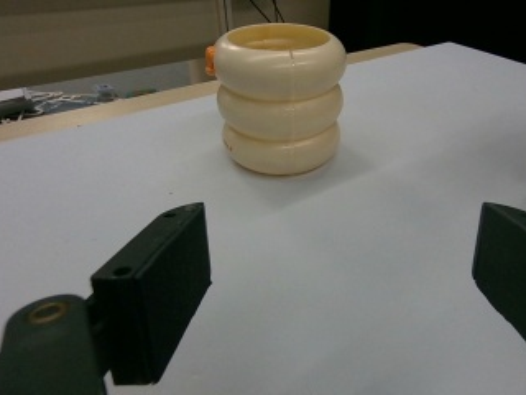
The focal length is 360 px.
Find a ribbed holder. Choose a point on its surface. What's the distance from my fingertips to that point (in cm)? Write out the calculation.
Where the fingertips would meet: pixel (346, 217), depth ≈ 11.2 cm
Ribbed holder: pixel (280, 97), depth ≈ 24.9 cm
Forward = object depth - fingertip depth = 24.9 - 11.2 = 13.7 cm
Right of the fingertips ≈ -3.3 cm
Down from the fingertips ≈ -7.6 cm
Straight-line distance = sqrt(forward^2 + right^2 + down^2) = sqrt(13.7^2 + (-3.3)^2 + (-7.6)^2) = 16.0 cm
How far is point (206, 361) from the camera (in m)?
0.17
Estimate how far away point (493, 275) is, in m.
0.09
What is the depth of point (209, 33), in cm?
151.4
